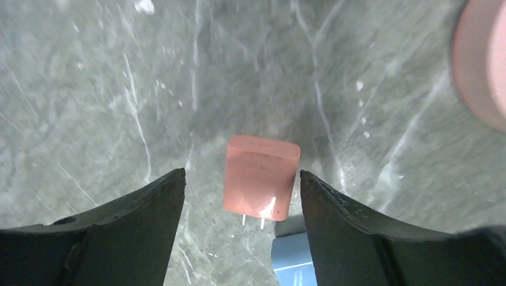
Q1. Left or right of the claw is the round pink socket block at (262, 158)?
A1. right

